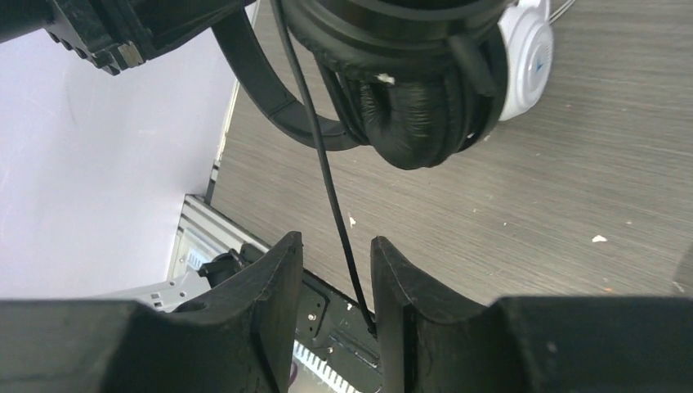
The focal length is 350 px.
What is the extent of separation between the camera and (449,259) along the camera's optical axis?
1.348 feet

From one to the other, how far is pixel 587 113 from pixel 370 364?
0.383 m

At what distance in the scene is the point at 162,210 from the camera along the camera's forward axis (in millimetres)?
710

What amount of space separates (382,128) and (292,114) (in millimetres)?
97

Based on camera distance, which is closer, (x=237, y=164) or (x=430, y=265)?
(x=430, y=265)

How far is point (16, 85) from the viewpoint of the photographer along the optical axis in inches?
18.88

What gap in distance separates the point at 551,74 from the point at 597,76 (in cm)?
4.0

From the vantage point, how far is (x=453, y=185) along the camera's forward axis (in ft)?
1.348

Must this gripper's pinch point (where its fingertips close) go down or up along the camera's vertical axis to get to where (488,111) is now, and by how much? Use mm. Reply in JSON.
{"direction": "up", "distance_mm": 47}

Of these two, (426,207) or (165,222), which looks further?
(165,222)

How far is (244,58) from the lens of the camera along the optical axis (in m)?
0.213

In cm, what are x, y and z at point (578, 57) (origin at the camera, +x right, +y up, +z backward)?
(23.0, 13.9, -34.1)

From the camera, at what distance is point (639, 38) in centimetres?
31.4

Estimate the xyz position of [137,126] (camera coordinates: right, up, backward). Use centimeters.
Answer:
(-36.0, 13.1, -61.7)

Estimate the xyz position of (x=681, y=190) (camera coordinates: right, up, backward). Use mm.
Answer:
(287, 9, -296)

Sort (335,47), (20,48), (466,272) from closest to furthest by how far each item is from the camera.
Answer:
(335,47), (466,272), (20,48)

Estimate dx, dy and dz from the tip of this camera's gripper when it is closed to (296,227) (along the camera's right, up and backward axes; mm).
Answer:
(-69, -23, -406)

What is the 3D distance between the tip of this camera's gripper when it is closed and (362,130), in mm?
49

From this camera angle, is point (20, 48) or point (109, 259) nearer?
point (20, 48)

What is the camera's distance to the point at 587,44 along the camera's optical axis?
1.103 feet

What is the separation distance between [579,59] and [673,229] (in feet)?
0.573

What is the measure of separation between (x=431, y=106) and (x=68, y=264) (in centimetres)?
72.6

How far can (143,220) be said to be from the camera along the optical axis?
68.8 cm

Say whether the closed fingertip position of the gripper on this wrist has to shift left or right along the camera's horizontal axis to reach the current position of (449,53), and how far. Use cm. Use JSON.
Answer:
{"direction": "right", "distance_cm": 3.1}

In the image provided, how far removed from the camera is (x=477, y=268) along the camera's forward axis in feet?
1.288

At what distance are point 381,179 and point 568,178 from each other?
0.691 feet

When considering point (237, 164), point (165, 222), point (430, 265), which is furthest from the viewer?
point (165, 222)
